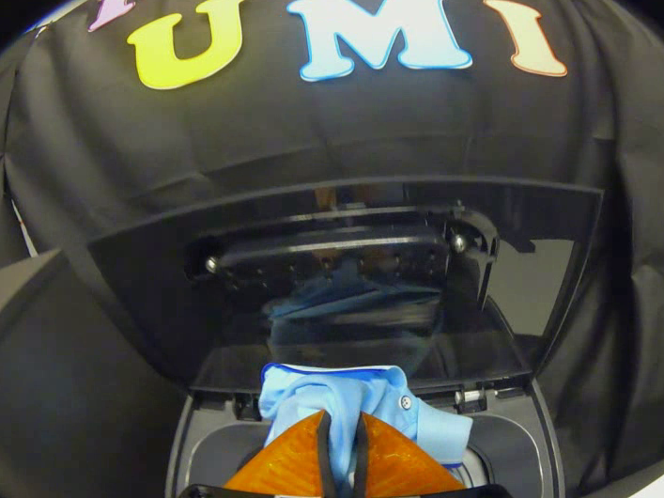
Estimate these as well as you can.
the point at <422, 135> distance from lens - 60.0 cm
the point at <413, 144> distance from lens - 61.2 cm
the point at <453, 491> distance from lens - 5.5 cm
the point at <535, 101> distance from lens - 52.2 cm
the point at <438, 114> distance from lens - 57.2 cm
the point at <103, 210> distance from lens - 65.5 cm
